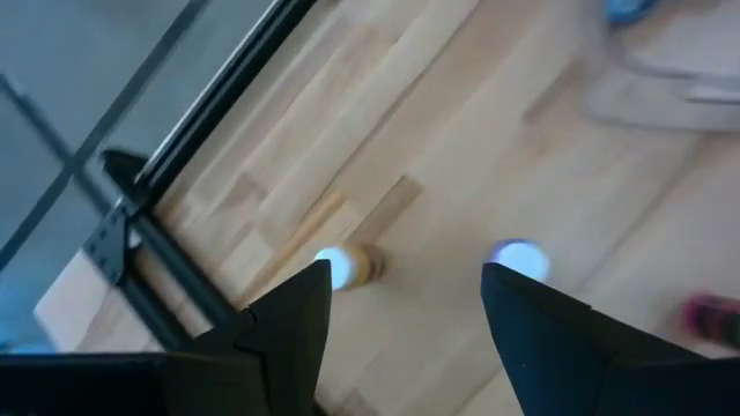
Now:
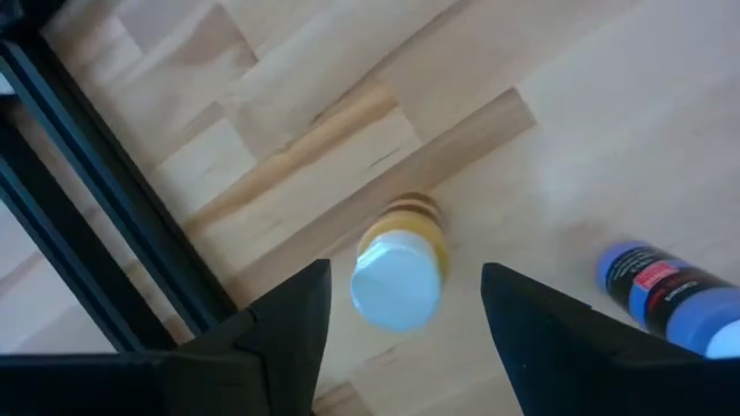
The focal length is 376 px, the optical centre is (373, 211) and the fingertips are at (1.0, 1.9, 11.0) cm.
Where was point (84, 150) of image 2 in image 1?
[178, 266]
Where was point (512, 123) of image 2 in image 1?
[410, 192]
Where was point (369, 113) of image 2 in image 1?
[332, 207]
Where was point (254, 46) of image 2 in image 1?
[265, 187]
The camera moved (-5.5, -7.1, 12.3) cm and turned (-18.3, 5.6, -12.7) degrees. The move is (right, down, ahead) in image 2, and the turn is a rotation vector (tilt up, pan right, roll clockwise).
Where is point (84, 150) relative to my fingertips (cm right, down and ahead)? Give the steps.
Same point in image 1: (178, 266)
Lens distortion: small
Corrected for the turn = (178, 266) rotated by (18.3, -5.6, 12.7) degrees = (129, 93)
Disparity in y = 93 - 150 = -57 px
Pixels from centre = 93 - 211 = -118 px
Depth = (focal length * move down - pixels from centre * move ahead) / disparity = (376 * (-7.1) - (-118) * 12.3) / (-57) = (-2669.6 - (-1451.4)) / (-57) = -1218.2 / (-57) = 21.4 cm
Right of the camera: about -16.7 cm
Down from the camera: about -3.5 cm
From the fingertips = (right, down, depth) - fingertips = (-16.7, -3.5, 21.4) - (1.0, 1.9, 11.0) = (-17.7, -5.4, 10.4) cm
Would closing now pinch that exact spot? no
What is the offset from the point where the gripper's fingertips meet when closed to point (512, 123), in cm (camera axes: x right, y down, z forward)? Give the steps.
Same point in image 1: (410, 192)
Lens distortion: small
Corrected for the turn = (410, 192) rotated by (18.3, -5.6, 12.7) degrees = (392, 72)
Disparity in x = 392 - 512 = -120 px
Pixels from centre = 392 - 373 = 19 px
Depth = (focal length * move right - pixels from centre * move ahead) / disparity = (376 * (-5.5) - 19 * 12.3) / (-120) = (-2068 - 233.7) / (-120) = -2301.7 / (-120) = 19.2 cm
Right of the camera = (x - centre x) * depth / focal length = (512 - 373) * 19.2 / 376 = 7.1 cm
Down from the camera = (y - centre y) * depth / focal length = (123 - 211) * 19.2 / 376 = -4.5 cm
From the fingertips = (right, down, depth) - fingertips = (7.1, -4.5, 19.2) - (1.0, 1.9, 11.0) = (6.1, -6.4, 8.2) cm
Would closing now pinch that exact spot? no
